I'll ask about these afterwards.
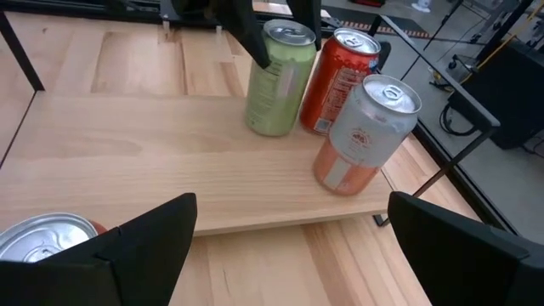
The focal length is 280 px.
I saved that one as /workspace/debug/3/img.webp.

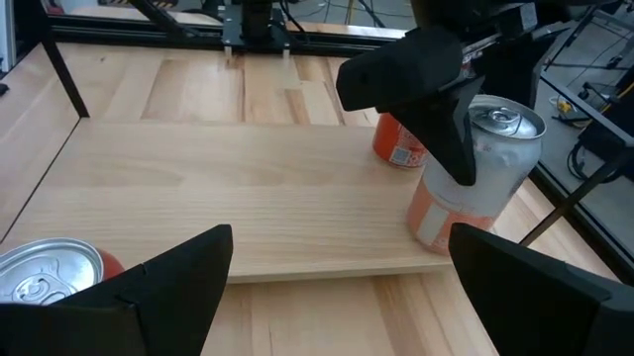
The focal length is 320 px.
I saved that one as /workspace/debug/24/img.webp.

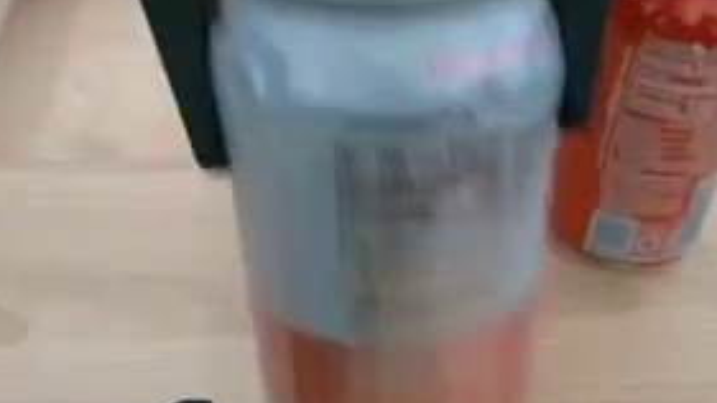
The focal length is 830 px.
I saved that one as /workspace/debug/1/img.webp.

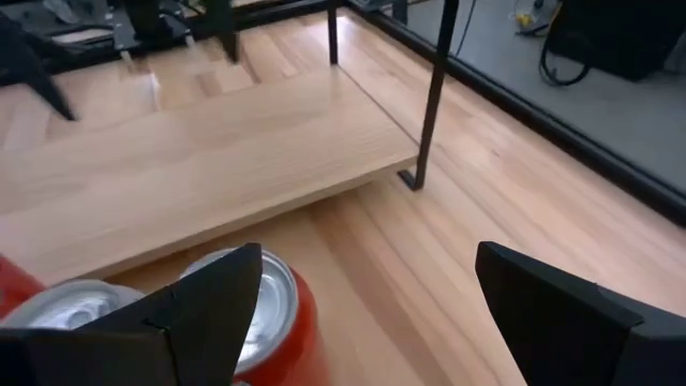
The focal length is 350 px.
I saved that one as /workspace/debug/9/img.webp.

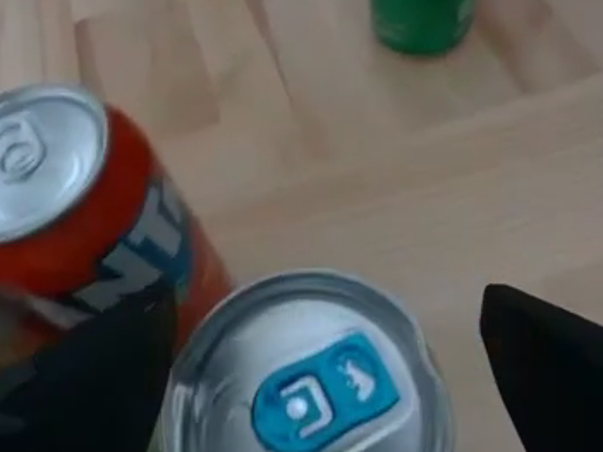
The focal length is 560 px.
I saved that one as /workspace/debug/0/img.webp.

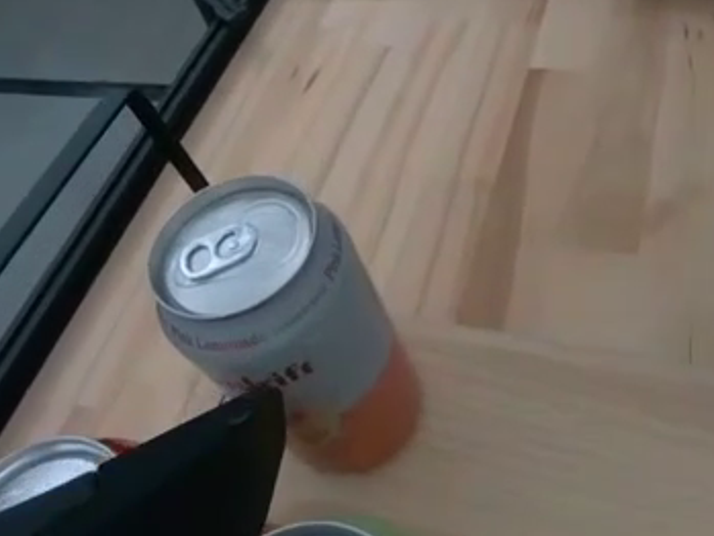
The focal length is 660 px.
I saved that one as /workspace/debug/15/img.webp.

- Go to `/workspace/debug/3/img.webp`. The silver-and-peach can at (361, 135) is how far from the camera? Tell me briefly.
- I'd estimate 25.1 cm.
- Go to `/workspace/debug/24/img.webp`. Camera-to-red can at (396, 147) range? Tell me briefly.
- It's roughly 33.4 cm from the lens.
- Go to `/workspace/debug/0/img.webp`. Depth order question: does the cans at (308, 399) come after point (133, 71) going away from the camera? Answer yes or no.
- no
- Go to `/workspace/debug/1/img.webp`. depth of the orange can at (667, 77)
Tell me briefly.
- That's 26.3 cm.
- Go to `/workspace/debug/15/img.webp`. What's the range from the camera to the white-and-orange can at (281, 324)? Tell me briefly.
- Depth: 19.7 cm.
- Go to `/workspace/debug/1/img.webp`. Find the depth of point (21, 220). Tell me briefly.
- Maybe 35.2 cm.
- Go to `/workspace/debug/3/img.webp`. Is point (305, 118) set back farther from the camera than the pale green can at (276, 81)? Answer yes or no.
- yes
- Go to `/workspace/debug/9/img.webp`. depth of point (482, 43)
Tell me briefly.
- Depth: 234.0 cm.
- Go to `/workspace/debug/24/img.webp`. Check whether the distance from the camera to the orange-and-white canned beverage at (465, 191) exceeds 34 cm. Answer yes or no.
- no
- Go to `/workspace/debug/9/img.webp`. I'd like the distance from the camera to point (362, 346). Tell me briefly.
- Its depth is about 24.2 cm.
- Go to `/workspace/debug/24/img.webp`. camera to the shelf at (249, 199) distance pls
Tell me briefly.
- It's roughly 30.2 cm from the lens.
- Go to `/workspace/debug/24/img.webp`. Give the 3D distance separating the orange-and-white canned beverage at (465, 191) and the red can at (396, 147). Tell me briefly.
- Around 11.1 cm.
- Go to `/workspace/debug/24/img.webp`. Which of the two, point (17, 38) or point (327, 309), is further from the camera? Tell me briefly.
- Point (17, 38), by depth.
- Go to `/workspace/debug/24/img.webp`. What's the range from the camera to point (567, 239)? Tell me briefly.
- Close to 37.5 cm.
